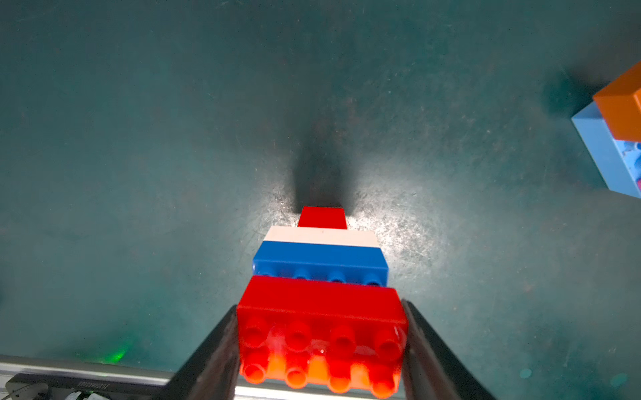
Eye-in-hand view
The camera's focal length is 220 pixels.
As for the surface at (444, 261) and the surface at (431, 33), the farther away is the surface at (444, 261).
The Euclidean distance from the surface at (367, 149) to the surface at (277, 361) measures 127 mm.
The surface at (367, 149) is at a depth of 159 mm.
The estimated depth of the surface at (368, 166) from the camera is 163 mm.
